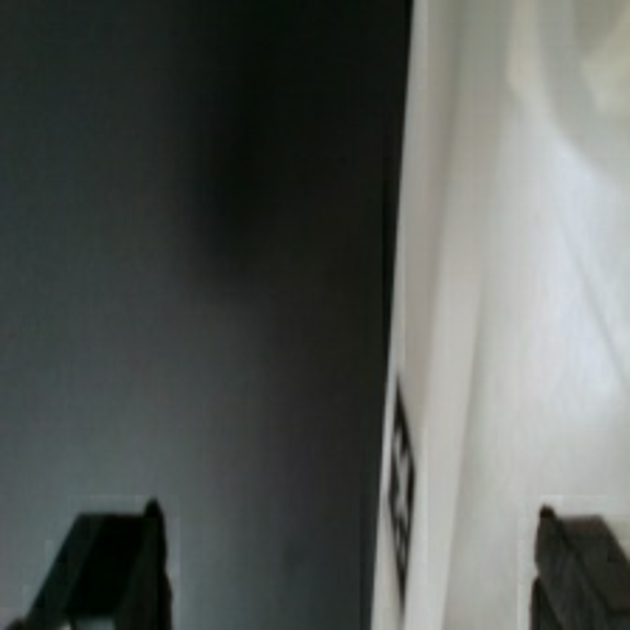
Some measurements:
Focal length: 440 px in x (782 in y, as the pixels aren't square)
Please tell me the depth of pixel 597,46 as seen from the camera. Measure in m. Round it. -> It's about 0.08 m away.
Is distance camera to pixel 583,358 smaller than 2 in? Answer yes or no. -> No
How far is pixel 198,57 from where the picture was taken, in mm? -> 86 mm.
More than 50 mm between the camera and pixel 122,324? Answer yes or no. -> Yes
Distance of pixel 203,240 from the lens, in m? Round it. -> I'd estimate 0.10 m.
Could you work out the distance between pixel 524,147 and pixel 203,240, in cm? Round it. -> I get 7 cm.
